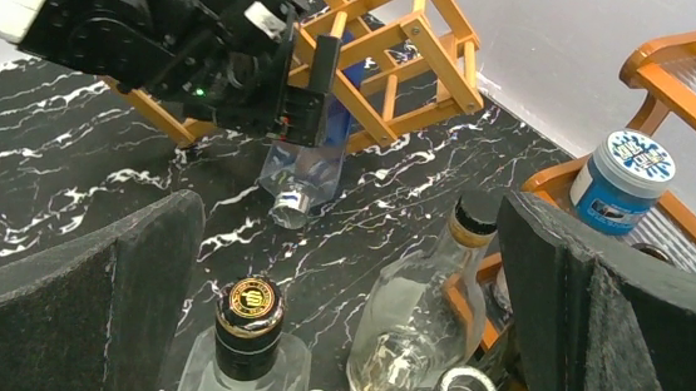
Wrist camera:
Would shifting the labelled bottle at (416,338) to the left, in the camera's view, reduce its clearance from the blue bottle at (302,169)? -> yes
A shout from the camera bounces off each object. Which of the blue bottle at (302,169) or the labelled bottle at (416,338) sends its echo back slower? -> the blue bottle
Shove the blue bottle at (302,169) toward the labelled bottle at (416,338): does it go right or left in this picture? -> right
If both were the same real size, which would look smaller in the photo: the blue bottle at (302,169) or the labelled bottle at (416,338)? -> the blue bottle
